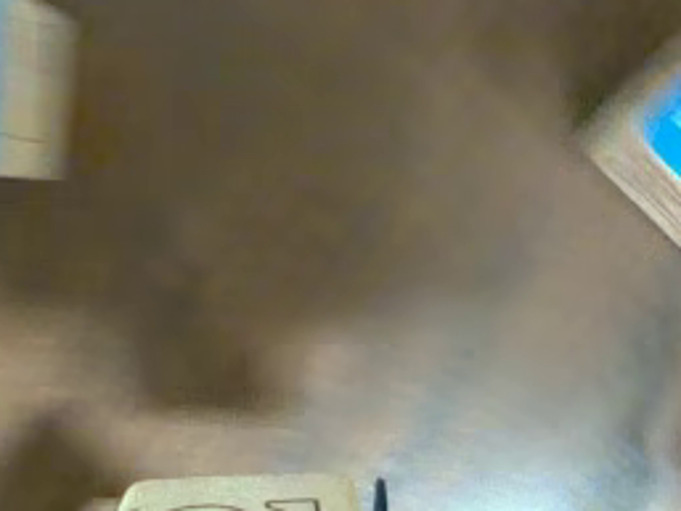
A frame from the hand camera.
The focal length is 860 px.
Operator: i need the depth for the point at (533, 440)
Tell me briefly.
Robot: It's 15.3cm away.
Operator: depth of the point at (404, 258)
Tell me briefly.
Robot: The depth is 15.2cm.
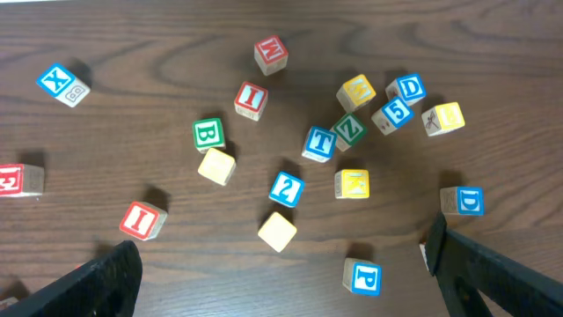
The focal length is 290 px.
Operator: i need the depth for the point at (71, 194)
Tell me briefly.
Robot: It's 31.4cm away.
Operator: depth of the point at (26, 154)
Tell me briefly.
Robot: The depth is 31.8cm.
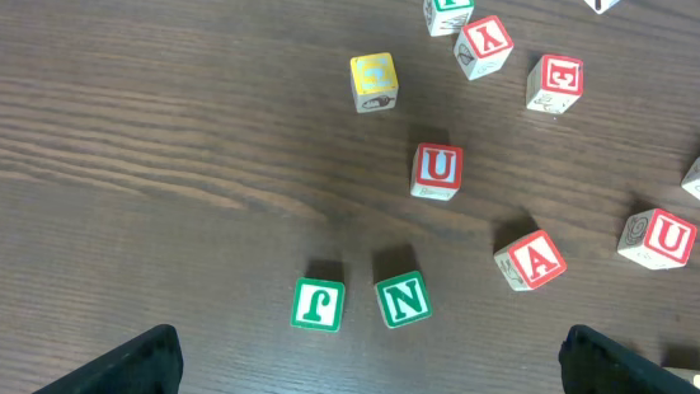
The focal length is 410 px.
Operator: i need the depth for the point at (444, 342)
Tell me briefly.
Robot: It's 27.7cm away.
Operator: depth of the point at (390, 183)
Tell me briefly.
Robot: The depth is 30.6cm.
